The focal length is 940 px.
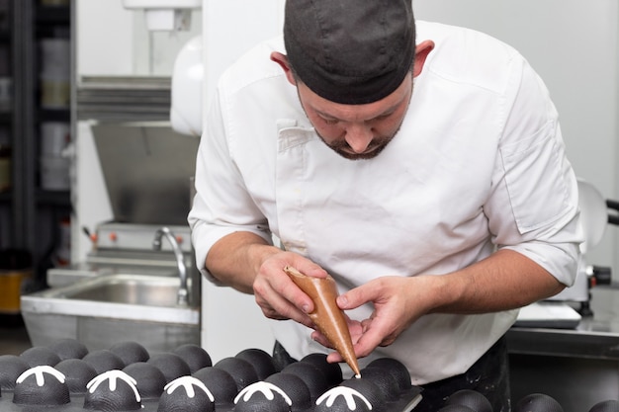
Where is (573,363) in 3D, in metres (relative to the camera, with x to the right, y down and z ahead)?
(0.74, 0.44, 2.62)

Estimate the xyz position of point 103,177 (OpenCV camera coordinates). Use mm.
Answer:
(-989, -138, 4496)

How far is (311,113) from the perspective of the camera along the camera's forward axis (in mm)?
1532

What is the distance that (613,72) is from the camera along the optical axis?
3547 millimetres

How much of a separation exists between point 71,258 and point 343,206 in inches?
141

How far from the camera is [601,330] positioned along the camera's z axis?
97.7 inches

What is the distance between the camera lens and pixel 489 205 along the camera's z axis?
1.75m

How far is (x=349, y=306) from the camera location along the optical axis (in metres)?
1.48

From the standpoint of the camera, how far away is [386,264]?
1.77 m

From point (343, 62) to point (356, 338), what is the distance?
1.48 feet

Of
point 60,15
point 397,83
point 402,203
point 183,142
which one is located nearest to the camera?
point 397,83

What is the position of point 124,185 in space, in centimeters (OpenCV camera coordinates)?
(-87, -10, 440)

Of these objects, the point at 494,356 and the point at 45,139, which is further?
the point at 45,139

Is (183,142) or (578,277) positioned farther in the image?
(183,142)

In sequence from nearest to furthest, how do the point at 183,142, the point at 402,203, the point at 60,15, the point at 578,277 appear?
the point at 402,203 → the point at 578,277 → the point at 183,142 → the point at 60,15

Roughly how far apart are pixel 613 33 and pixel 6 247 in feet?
13.9

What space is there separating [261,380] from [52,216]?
4931mm

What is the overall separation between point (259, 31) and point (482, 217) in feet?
3.36

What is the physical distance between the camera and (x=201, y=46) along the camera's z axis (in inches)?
109

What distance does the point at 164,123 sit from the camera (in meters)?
4.14

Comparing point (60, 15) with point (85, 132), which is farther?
point (60, 15)

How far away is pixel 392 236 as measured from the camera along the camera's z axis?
173cm

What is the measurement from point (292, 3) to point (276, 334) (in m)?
0.77
